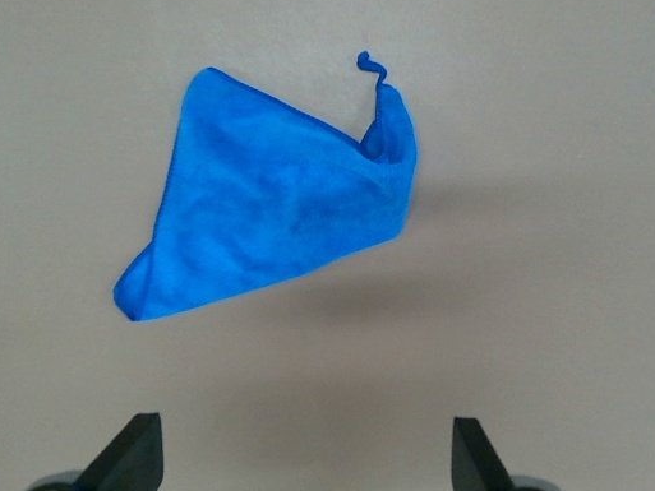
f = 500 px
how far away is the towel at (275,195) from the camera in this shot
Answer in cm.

44.3

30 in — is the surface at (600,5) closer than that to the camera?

yep

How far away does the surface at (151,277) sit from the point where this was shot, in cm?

46.8

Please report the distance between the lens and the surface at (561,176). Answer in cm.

43.7

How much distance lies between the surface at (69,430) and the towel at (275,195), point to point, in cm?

33.0

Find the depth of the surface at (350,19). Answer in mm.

415

